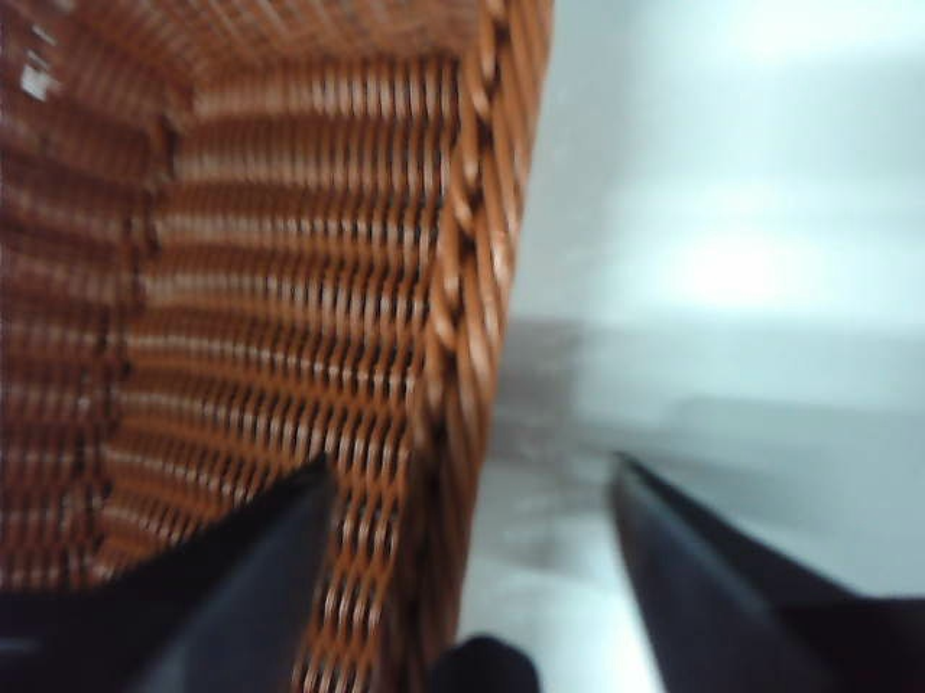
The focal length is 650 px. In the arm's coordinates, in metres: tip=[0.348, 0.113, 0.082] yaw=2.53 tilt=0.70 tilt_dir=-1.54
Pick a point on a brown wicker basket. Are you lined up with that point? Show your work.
Brown wicker basket: at (262, 201)
Where the gripper would land if lowered vertically: (580, 487)
Gap right in the picture ≈ -0.101 m
Gap up in the picture ≈ 0.092 m
Picture right, in the arm's axes = (cos(yaw), sin(yaw)) = (cos(2.53), sin(2.53)) = (-0.819, 0.574)
Picture up, in the arm's axes = (-sin(yaw), cos(yaw)) = (-0.574, -0.819)
Move = gap right × picture right + gap up × picture up = -0.101 × (-0.819, 0.574) + 0.092 × (-0.574, -0.819) = (0.030, -0.133) m
Goal = tip + move = (0.348, 0.113) + (0.030, -0.133) = (0.378, -0.020) m
Distance to move = √(0.030² + (-0.133)²) = 0.136 m
Lined up (within 0.02 m)? 0.136 ≥ 0.02, so no
